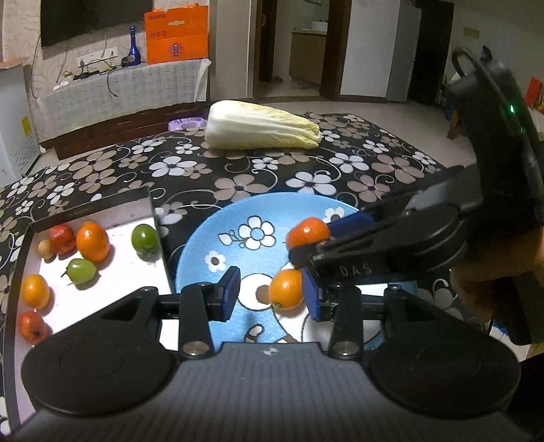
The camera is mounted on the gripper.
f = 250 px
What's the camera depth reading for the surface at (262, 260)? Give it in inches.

9.4

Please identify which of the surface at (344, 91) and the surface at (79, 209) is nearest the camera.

surface at (79, 209)

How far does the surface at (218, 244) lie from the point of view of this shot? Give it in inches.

9.4

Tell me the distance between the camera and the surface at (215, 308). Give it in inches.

4.0

